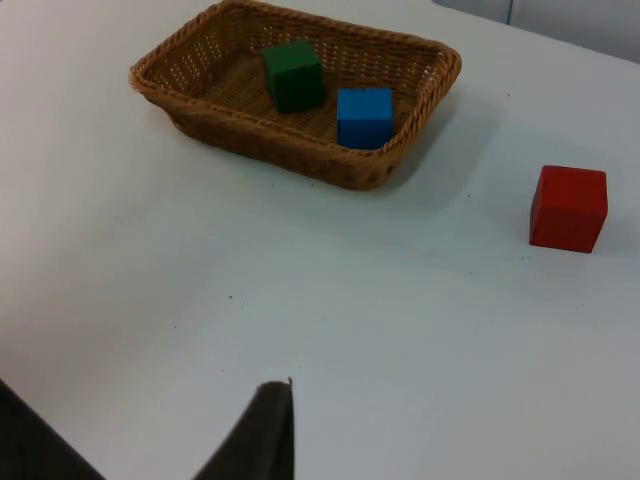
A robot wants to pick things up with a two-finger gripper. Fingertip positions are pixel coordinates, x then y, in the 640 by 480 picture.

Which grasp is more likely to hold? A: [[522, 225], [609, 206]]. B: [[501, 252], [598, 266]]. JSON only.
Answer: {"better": "A", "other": "misses"}

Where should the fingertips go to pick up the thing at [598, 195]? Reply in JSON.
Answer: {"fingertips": [[519, 208], [610, 220]]}

